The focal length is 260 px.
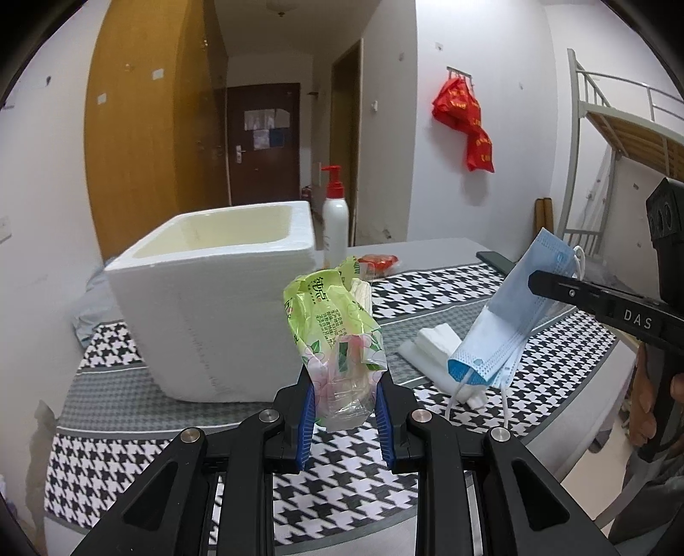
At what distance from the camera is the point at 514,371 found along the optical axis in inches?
5.84

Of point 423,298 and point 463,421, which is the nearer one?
point 463,421

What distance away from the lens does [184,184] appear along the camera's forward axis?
1182 millimetres

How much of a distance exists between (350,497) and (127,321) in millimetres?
237

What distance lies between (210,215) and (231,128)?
366.1cm

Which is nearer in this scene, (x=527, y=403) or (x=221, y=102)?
(x=527, y=403)

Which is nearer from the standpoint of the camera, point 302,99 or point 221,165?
point 221,165

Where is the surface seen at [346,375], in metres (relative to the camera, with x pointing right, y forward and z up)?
(0.001, 0.101, -0.031)

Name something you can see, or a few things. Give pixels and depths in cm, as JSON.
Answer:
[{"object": "green plastic tissue pack", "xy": [333, 329], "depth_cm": 11.0}, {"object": "table", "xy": [356, 492], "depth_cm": 17.1}, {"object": "open white foam box", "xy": [222, 300], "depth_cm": 17.6}]

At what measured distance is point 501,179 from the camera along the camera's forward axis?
1502 millimetres

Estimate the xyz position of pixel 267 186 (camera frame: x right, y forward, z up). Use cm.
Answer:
(-111.1, 345.6, 161.1)

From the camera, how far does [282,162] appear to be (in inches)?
131.95

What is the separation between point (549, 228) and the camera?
177.8 centimetres

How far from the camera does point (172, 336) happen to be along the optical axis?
18.4cm

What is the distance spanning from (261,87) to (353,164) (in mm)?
2147

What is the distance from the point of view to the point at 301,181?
358.7cm

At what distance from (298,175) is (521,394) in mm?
3893

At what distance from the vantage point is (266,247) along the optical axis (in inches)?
6.59
